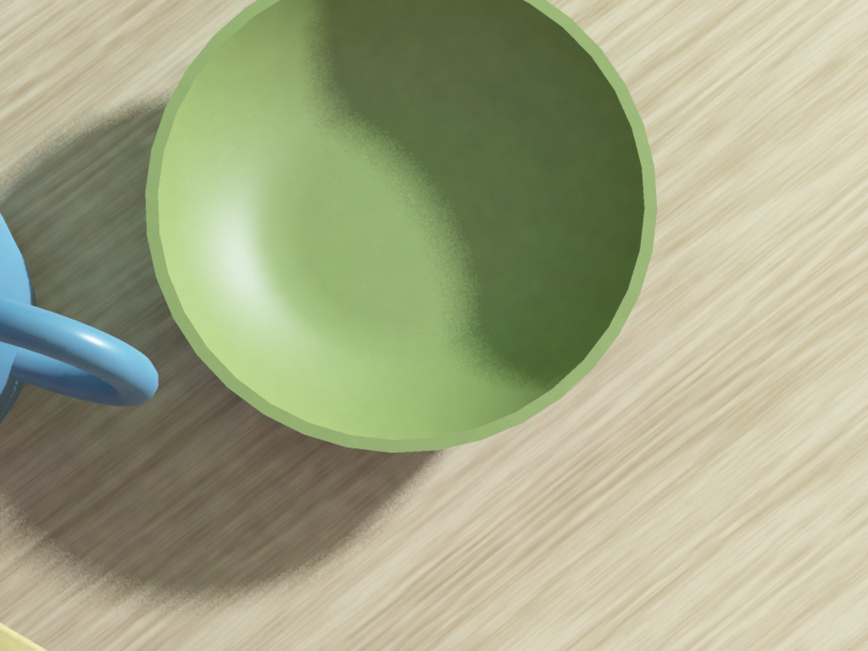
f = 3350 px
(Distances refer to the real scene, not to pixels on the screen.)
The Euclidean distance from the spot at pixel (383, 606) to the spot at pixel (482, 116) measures 12.3 centimetres.
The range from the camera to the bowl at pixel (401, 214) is 81.8 centimetres.
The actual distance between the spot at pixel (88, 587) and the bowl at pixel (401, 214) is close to 11.8 centimetres.
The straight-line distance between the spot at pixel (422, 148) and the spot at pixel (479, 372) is 5.9 centimetres.
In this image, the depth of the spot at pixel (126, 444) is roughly 81.0 centimetres.
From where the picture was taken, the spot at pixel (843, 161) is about 82.5 centimetres away.
